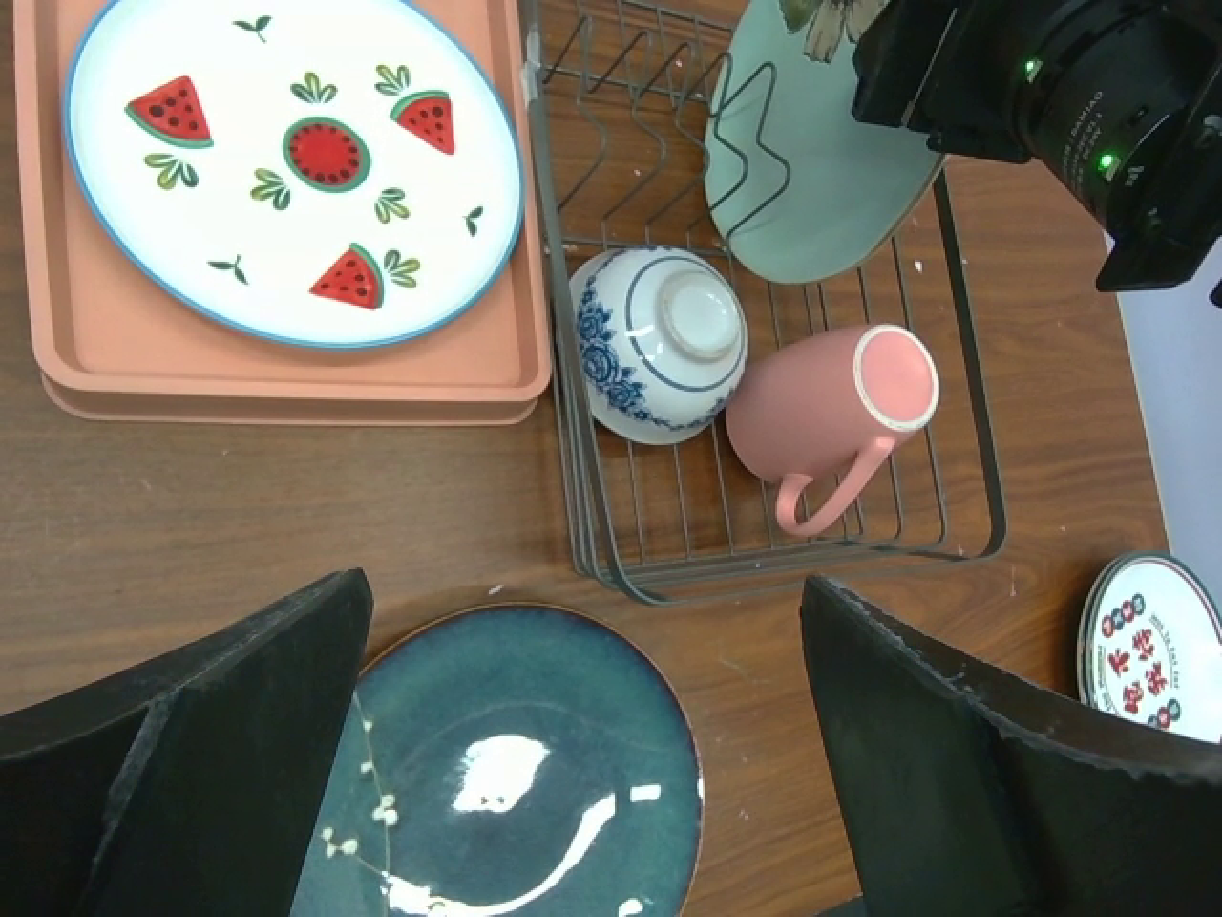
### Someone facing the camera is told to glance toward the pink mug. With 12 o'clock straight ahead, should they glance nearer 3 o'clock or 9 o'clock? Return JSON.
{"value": "9 o'clock"}

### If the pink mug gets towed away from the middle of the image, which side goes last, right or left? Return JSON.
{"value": "left"}

